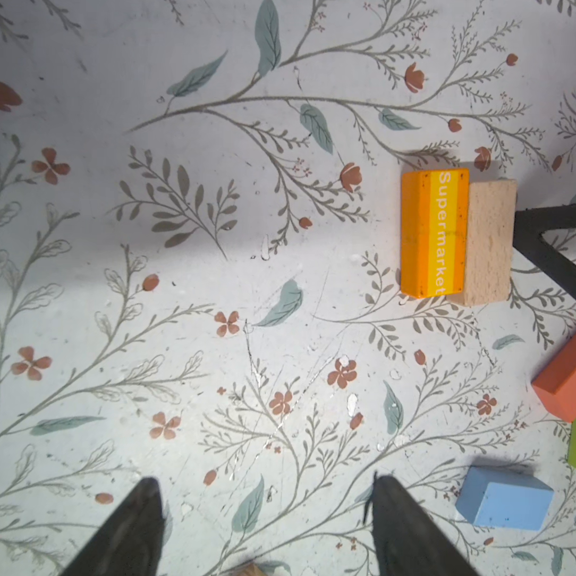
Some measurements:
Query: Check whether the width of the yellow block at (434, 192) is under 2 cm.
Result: no
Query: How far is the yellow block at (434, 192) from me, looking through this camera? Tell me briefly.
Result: The yellow block at (434, 192) lies at roughly 17.0 cm from the camera.
